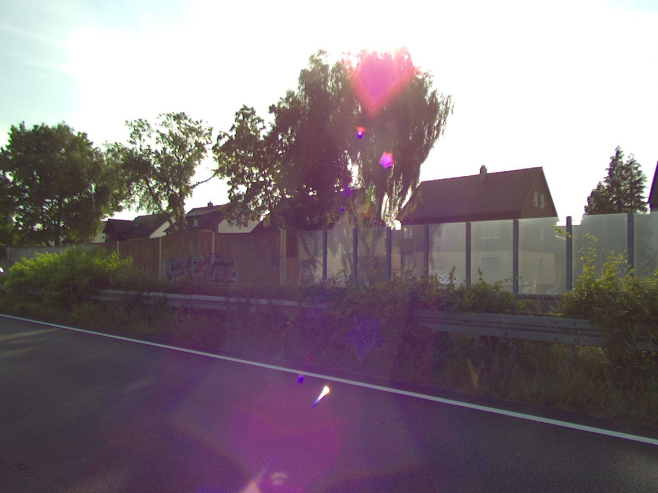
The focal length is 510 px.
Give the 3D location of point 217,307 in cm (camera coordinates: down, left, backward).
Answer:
(122, 232, -1049)

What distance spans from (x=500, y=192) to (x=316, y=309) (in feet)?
124

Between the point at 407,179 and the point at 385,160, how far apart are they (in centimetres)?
270

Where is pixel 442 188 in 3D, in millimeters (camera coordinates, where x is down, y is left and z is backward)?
(-5358, -10819, -48282)

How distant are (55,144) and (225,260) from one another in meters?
36.3

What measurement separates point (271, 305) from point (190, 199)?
116 feet

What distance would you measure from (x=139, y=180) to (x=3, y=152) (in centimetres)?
2635

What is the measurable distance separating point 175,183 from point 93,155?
21056mm

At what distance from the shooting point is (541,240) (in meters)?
44.4

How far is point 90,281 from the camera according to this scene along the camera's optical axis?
14.0m

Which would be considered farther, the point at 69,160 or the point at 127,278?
the point at 69,160

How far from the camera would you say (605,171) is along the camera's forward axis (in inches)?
1402

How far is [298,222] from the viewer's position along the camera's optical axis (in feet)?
102

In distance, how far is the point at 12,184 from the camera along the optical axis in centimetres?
5507

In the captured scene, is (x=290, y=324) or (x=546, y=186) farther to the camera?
(x=546, y=186)

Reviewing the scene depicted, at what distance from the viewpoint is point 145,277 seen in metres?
13.3

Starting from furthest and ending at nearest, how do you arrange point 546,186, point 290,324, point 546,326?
point 546,186 > point 290,324 > point 546,326

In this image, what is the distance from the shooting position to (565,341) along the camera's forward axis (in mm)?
6213

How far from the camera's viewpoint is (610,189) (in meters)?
35.2

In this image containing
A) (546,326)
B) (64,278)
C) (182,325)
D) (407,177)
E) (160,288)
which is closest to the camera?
(546,326)

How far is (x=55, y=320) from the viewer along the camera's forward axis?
13.4m

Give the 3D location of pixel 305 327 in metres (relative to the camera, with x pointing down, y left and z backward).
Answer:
(1.38, 0.41, -8.87)

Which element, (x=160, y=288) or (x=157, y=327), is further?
(x=160, y=288)
